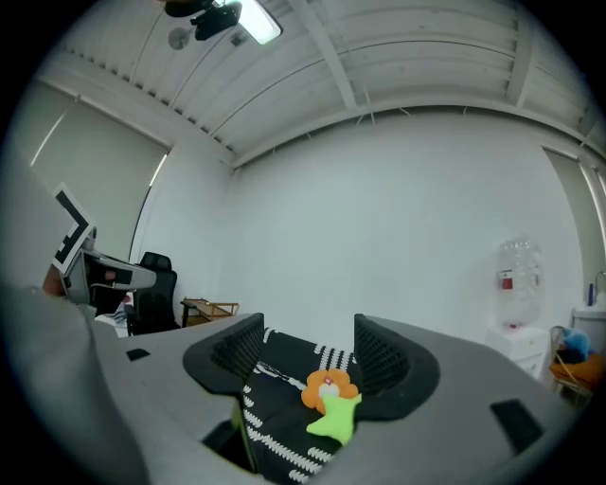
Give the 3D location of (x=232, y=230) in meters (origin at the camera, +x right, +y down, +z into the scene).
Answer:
(-0.972, -0.188, 1.737)

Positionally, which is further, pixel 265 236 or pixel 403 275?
pixel 265 236

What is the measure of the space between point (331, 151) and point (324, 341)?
1685mm

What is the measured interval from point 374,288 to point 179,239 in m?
2.040

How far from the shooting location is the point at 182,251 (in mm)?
1395

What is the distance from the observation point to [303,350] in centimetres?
88.5

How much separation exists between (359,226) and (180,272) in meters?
1.963

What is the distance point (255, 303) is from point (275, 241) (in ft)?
2.067

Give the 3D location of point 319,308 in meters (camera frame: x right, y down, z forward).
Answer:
(0.088, 0.456, 0.986)

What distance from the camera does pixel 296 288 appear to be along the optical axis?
3.647 feet

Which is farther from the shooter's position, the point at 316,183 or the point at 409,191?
the point at 316,183

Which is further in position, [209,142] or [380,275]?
[209,142]

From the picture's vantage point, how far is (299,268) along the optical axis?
1145 mm

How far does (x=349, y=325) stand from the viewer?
85.8 centimetres

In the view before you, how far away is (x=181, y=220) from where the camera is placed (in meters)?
1.386

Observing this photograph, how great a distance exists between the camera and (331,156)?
1277 millimetres

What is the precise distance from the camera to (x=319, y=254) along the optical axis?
109.4cm
